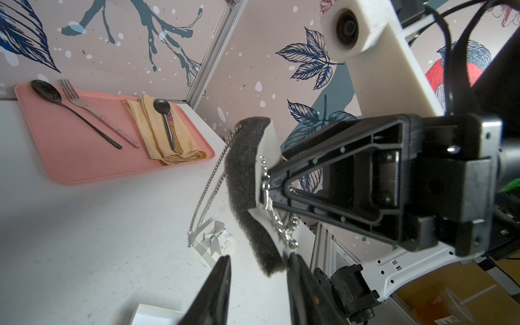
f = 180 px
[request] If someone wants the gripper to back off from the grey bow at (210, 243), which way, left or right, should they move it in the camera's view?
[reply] Right.
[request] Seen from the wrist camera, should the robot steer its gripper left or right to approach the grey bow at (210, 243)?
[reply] Left.
